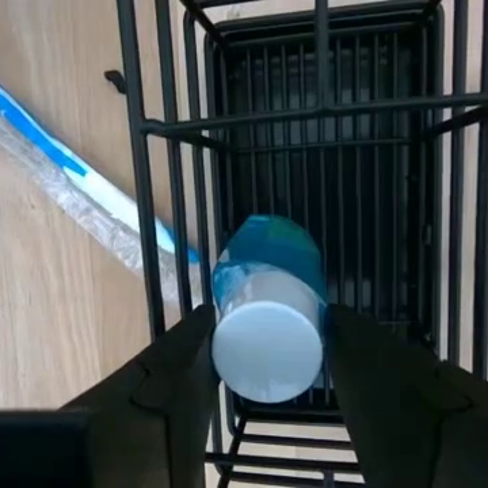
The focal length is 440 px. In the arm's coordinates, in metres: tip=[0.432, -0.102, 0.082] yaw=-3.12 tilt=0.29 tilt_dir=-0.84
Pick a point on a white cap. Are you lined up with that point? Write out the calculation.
White cap: pixel (267, 343)
Going straight down, the gripper lands at: (271, 320)
Offset right in the image ≈ 0.001 m
Offset up in the image ≈ 0.000 m
Image right, in the arm's axes = (cos(yaw), sin(yaw)) = (cos(-3.12), sin(-3.12)) = (-1.000, -0.022)
Image up, in the arm's axes = (-sin(yaw), cos(yaw)) = (0.022, -1.000)
Move = offset right · image right + offset up · image up = 0.001 · (-1.000, -0.022) + 0.000 · (0.022, -1.000) = (-0.001, 0.000) m
Goal = tip + move = (0.432, -0.102) + (-0.001, 0.000) = (0.431, -0.102) m
Distance to move = √((-0.001)² + 0.000²) = 0.001 m
Lined up (within 0.02 m)? 0.001 < 0.02, so yes
